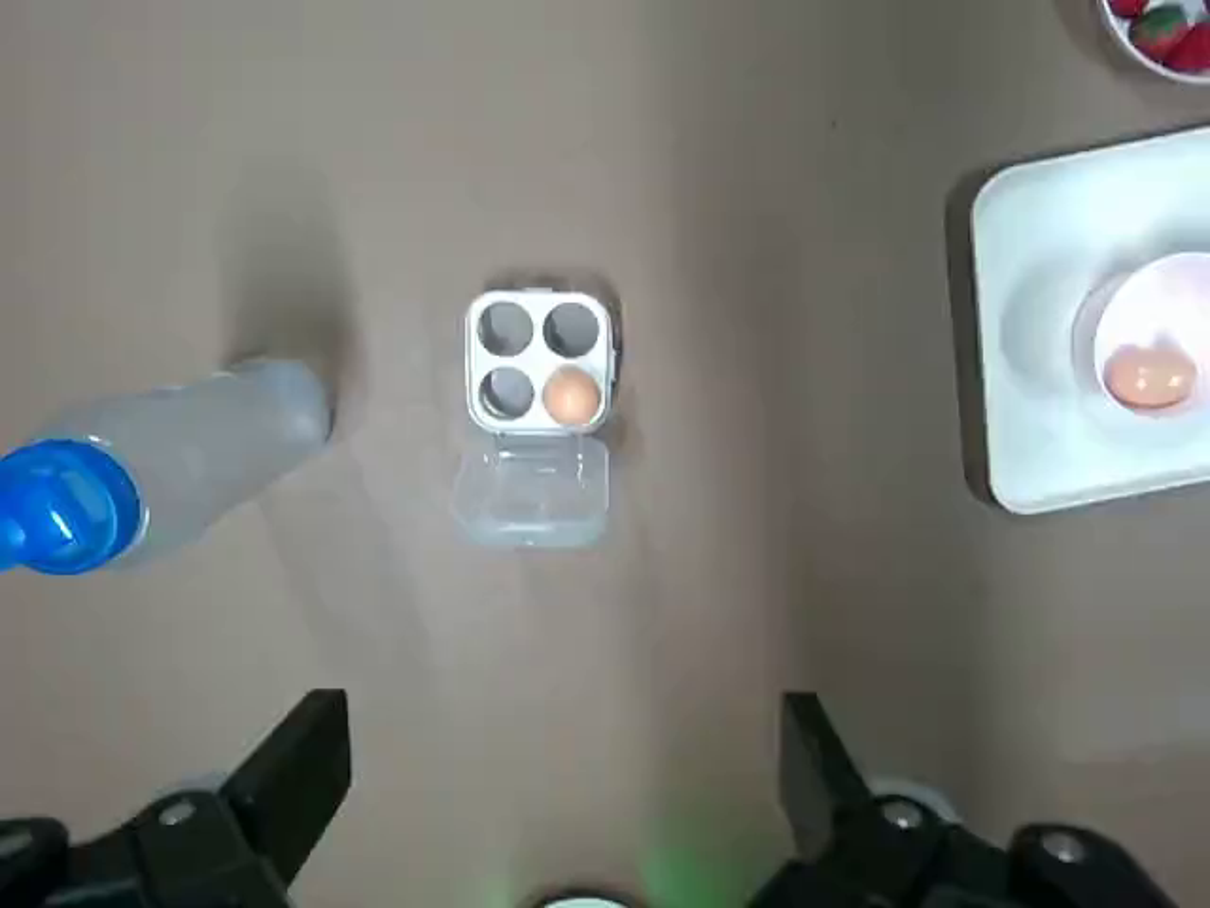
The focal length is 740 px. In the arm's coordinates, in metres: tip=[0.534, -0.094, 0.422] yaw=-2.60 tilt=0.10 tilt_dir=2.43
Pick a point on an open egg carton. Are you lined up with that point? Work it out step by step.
Open egg carton: at (537, 362)
Spot straight below the gripper: (587, 416)
Offset right in the picture ≈ -0.036 m
Offset up in the picture ≈ 0.038 m
Picture right, in the arm's axes = (cos(yaw), sin(yaw)) = (cos(-2.60), sin(-2.60)) = (-0.857, -0.516)
Picture up, in the arm's axes = (-sin(yaw), cos(yaw)) = (0.516, -0.857)
Move = offset right × picture right + offset up × picture up = -0.036 × (-0.857, -0.516) + 0.038 × (0.516, -0.857) = (0.050, -0.014) m
Target = tip + move = (0.534, -0.094) + (0.050, -0.014) = (0.584, -0.108) m
Distance to move = √(0.050² + (-0.014)²) = 0.052 m
Lined up (within 0.02 m)? 0.052 ≥ 0.02, so no
